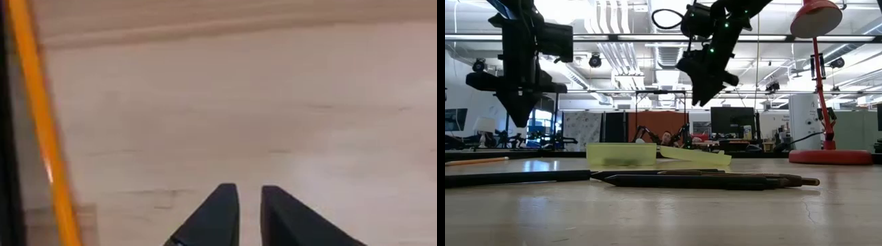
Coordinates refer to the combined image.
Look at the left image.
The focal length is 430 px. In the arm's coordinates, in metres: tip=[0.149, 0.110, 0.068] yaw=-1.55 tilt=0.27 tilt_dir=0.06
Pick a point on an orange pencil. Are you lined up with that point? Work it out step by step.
Orange pencil: at (39, 112)
Spot straight below the gripper: (237, 159)
Gap right in the picture ≈ -0.085 m
Gap up in the picture ≈ 0.021 m
Picture right, in the arm's axes = (cos(yaw), sin(yaw)) = (cos(-1.55), sin(-1.55)) = (0.021, -1.000)
Picture up, in the arm's axes = (-sin(yaw), cos(yaw)) = (1.000, 0.021)
Move = gap right × picture right + gap up × picture up = -0.085 × (0.021, -1.000) + 0.021 × (1.000, 0.021) = (0.019, 0.085) m
Goal = tip + move = (0.149, 0.110) + (0.019, 0.085) = (0.168, 0.195) m
Length of the move = √(0.019² + 0.085²) = 0.087 m
Lined up (within 0.02 m)? 0.087 ≥ 0.02, so no
